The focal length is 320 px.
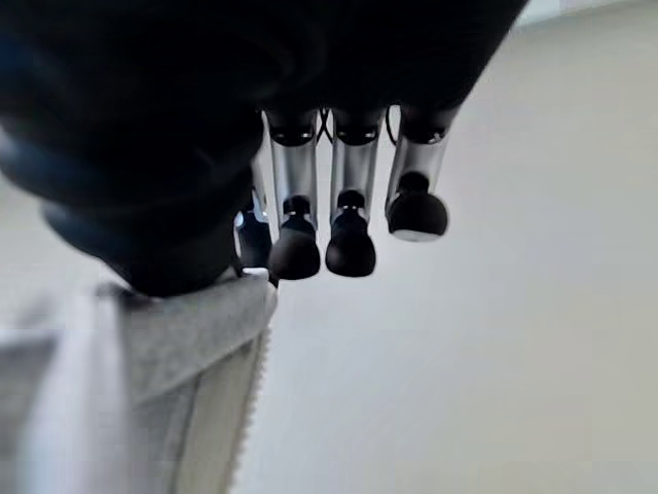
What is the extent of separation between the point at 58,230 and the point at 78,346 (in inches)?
0.96

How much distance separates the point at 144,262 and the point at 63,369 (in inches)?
1.02

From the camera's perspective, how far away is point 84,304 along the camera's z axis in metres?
0.073

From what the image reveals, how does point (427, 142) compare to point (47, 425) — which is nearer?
point (47, 425)

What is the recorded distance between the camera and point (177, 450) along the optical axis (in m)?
0.083

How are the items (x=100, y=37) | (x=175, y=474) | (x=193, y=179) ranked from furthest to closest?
(x=175, y=474), (x=193, y=179), (x=100, y=37)

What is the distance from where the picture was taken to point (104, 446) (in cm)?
6.1

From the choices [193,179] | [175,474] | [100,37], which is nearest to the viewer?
[100,37]

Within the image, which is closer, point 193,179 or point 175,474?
point 193,179

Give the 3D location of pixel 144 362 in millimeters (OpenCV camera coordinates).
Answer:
(-38, 22, 73)

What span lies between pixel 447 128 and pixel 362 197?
3.8 cm

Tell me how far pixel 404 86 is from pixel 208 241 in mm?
54

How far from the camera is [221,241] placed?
0.079 meters

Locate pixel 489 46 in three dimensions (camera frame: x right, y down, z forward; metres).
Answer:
(0.033, -0.040, 0.061)

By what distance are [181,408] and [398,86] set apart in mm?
92

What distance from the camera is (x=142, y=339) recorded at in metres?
0.073

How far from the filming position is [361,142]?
11.1cm

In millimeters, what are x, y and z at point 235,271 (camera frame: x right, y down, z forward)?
(-23, 2, 95)

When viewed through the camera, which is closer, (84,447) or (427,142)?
(84,447)

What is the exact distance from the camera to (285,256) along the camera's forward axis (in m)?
0.111

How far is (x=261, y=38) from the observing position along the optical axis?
4.9 cm

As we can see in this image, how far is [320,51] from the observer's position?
56 millimetres
